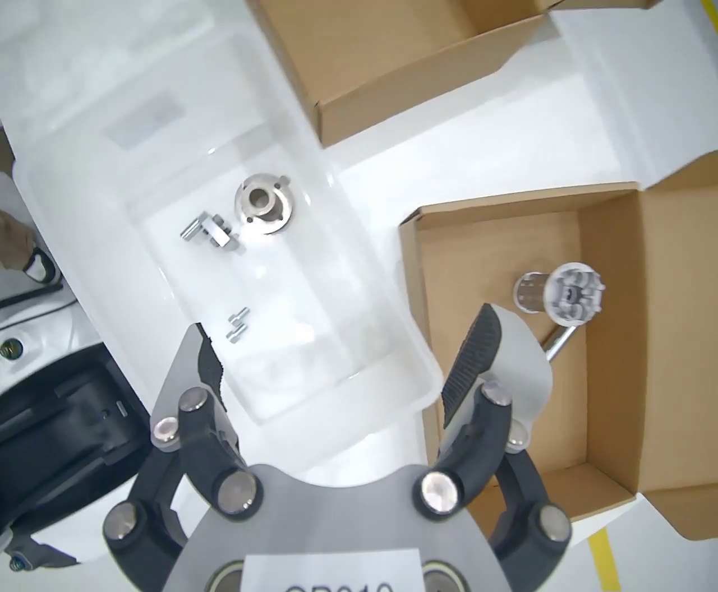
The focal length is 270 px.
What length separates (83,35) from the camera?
0.248 m

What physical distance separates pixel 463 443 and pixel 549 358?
290 mm

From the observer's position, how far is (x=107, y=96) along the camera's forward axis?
25.6 cm

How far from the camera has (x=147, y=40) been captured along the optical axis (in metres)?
0.251

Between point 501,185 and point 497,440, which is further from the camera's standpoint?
point 501,185

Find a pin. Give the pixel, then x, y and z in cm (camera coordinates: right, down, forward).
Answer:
[212, 229], at (-13.2, -6.4, 25.9)

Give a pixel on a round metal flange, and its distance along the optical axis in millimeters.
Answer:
(263,202), 261 millimeters

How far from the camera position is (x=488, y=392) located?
0.246ft

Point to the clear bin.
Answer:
(356, 226)

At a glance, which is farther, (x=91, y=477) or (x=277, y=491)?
(x=91, y=477)

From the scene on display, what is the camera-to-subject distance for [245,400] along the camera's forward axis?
287 millimetres

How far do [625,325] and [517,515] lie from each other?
11.55 inches

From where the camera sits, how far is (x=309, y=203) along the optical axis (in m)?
0.273

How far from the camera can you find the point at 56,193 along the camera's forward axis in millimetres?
261

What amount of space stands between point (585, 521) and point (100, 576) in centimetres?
97.2

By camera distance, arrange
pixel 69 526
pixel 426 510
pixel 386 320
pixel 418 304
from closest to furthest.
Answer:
1. pixel 426 510
2. pixel 418 304
3. pixel 386 320
4. pixel 69 526

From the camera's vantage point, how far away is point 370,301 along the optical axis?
286mm

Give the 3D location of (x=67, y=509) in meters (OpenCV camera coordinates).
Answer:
(-0.578, 0.439, 0.502)

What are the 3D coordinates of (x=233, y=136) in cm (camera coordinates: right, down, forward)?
(-11.5, -16.0, 26.3)

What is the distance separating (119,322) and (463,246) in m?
0.367
